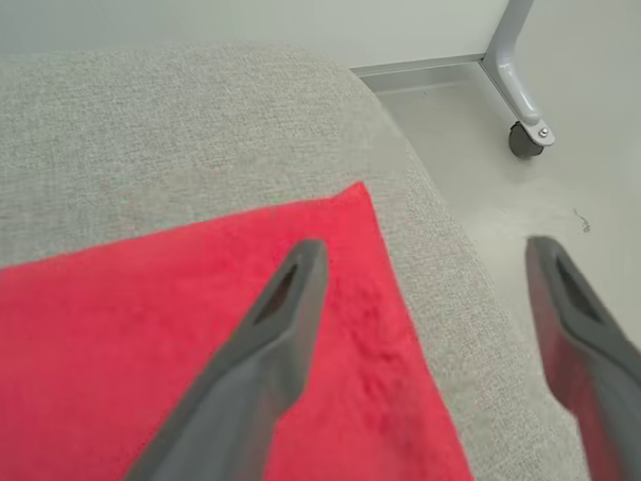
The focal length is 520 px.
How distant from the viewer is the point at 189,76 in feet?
1.06

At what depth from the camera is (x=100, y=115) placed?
0.29 metres

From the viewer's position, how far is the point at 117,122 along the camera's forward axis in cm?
29.2

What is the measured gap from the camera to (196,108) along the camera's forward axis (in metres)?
0.31

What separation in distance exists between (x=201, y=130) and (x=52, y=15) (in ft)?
1.14

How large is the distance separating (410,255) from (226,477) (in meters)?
0.20

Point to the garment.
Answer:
(47, 426)

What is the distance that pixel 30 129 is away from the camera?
28.0 cm

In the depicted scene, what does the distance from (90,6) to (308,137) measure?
0.36 meters

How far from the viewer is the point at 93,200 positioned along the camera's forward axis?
262 mm

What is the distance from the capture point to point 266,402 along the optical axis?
0.08 meters

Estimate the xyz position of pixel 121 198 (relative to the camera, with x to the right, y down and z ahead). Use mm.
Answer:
(-93, -21, 265)

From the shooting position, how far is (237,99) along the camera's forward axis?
0.32 metres

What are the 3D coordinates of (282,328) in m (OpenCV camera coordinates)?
(-0.006, 0.014, 0.089)

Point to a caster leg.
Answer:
(524, 127)
